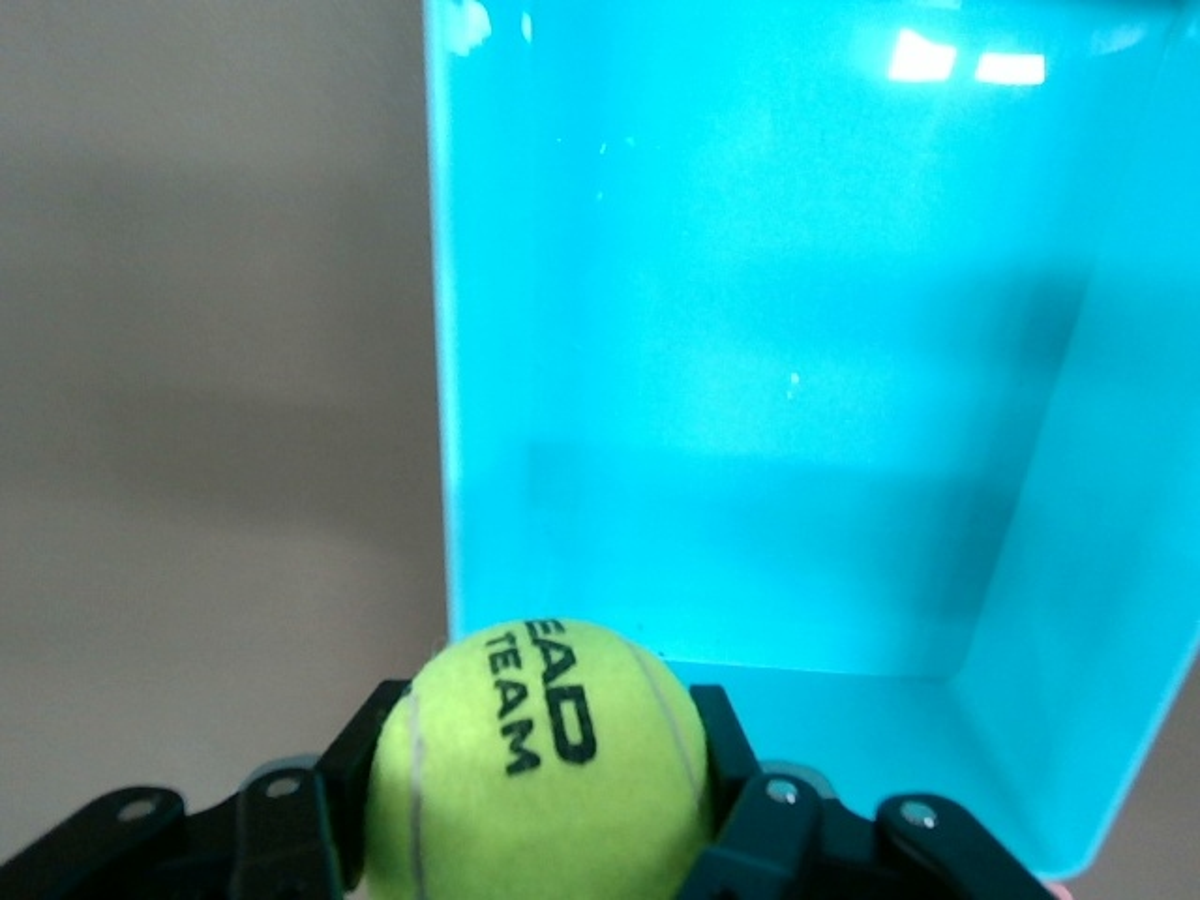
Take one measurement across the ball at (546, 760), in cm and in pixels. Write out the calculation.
Actual size ≈ 5.7 cm
Endpoints: (374, 760), (705, 760)
Size in the image = 705 - 374 = 331 px
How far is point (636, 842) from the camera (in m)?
0.110
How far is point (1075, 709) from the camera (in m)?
0.260
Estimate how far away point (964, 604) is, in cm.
33.8
